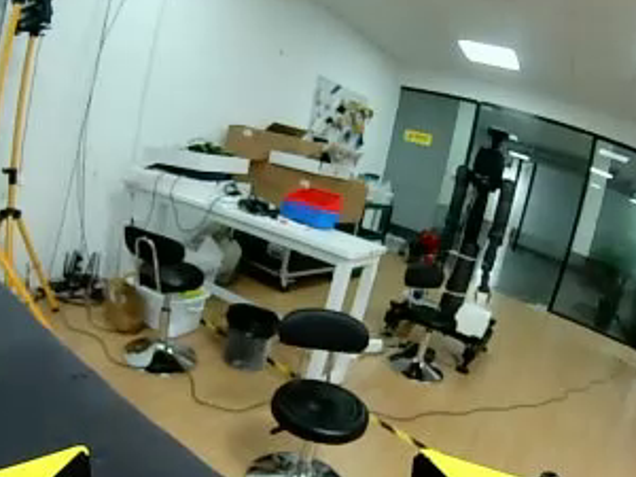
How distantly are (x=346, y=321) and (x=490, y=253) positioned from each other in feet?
5.645

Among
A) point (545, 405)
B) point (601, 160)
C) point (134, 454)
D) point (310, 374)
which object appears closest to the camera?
point (134, 454)

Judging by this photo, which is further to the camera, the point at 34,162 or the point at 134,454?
the point at 34,162

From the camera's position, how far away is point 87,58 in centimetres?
214.5

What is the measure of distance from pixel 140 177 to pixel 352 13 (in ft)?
8.541

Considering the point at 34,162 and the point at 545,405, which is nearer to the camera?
the point at 34,162

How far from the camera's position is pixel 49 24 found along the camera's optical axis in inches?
61.19

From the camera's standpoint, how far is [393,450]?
170.1cm

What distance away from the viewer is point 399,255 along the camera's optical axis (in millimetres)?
5121

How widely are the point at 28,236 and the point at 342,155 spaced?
2.969 m

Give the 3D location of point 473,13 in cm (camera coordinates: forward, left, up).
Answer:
(302.1, -124.0, 176.7)

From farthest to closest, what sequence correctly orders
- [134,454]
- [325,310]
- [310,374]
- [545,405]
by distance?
[545,405], [310,374], [325,310], [134,454]

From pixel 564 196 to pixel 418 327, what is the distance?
101.51 inches

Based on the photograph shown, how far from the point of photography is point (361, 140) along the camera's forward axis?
4.794 metres

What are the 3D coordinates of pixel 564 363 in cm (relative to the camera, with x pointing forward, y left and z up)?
(310.9, -202.2, -90.7)

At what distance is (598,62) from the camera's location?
9.475ft

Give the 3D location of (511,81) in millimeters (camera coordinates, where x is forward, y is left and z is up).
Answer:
(4301, -2103, 1732)

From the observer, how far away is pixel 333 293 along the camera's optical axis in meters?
1.830

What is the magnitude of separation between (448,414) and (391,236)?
3.405 m

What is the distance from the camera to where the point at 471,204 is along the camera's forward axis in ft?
9.025

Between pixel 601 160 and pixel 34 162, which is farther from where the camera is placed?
pixel 601 160

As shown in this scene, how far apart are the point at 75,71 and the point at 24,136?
466 mm

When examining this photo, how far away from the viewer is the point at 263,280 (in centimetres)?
337.7
